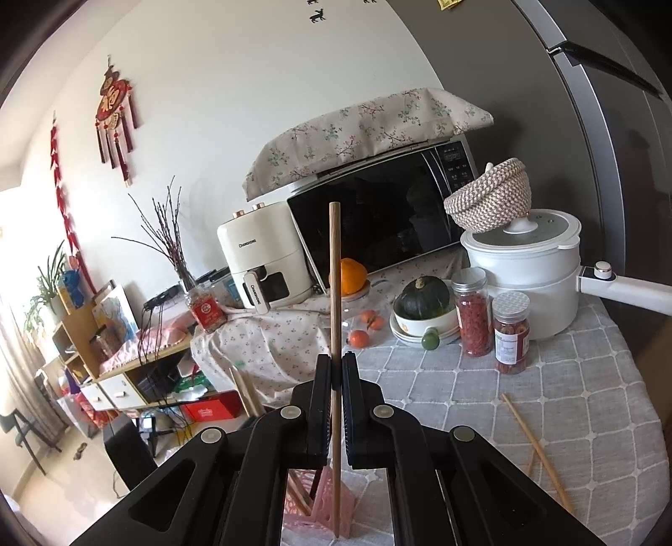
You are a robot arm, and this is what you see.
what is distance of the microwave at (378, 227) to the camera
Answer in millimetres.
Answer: about 582 millimetres
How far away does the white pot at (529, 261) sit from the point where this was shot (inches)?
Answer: about 11.3 inches
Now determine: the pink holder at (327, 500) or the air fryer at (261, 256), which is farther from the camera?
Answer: the air fryer
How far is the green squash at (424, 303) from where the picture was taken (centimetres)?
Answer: about 46.1 centimetres
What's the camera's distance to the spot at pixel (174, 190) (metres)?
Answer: about 0.844 metres
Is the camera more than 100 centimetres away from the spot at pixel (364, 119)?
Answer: no
